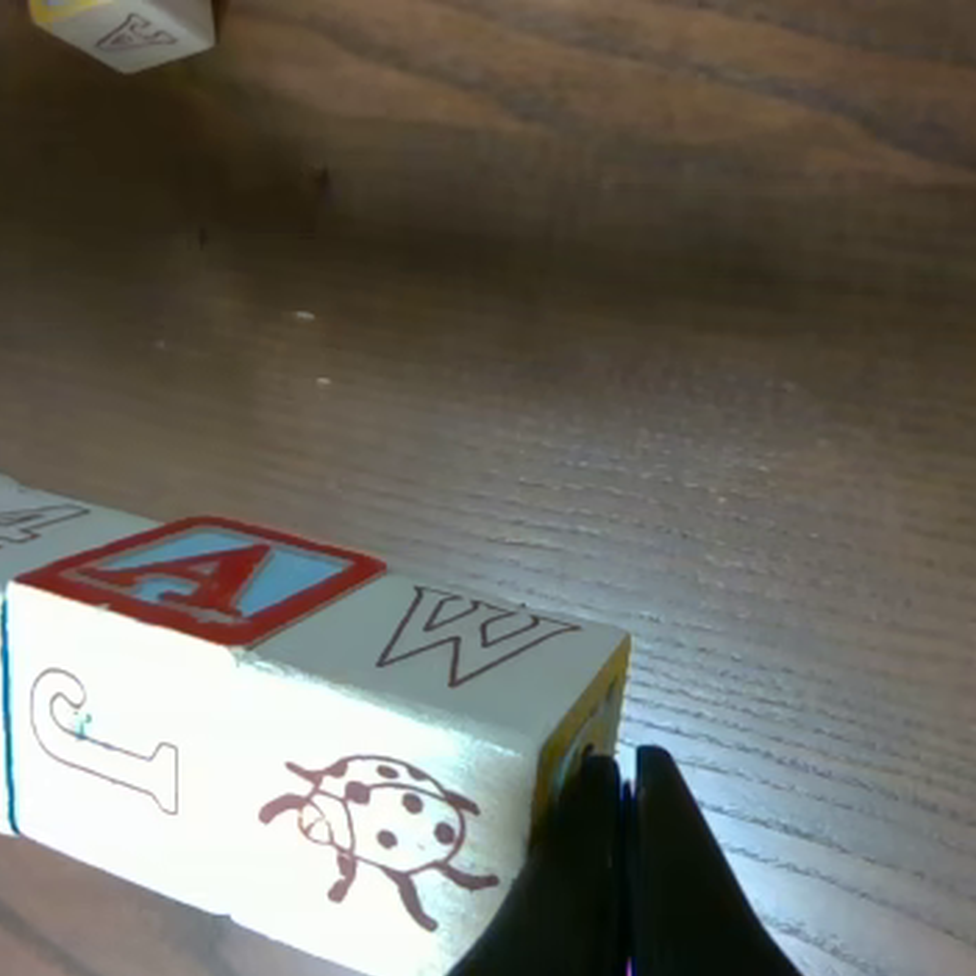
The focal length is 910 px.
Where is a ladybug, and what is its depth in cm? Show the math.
Pixel: (382, 816)
Opposite edges: (305, 795), (477, 891)
Size in pixels = √((477 − 305)² + (891 − 795)²) = 197 px
Actual size ≈ 1.9 cm
Depth = focal length × actual size ÷ size in pixels = 910 × 1.9 ÷ 197 = 8.8 cm
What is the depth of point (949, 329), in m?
0.197
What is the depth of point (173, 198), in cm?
24.0
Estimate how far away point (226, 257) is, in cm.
23.7
